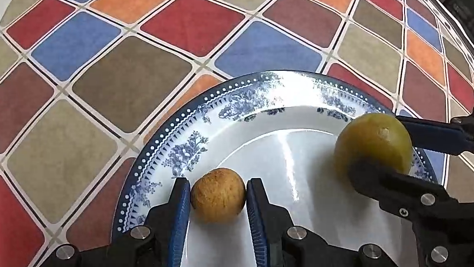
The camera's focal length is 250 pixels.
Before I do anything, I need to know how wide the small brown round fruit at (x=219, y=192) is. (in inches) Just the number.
1.1

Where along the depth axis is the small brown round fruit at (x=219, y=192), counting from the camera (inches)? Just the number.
4.4

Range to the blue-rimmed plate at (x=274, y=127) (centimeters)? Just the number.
15.4

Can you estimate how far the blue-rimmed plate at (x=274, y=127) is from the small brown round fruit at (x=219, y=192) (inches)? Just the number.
2.4

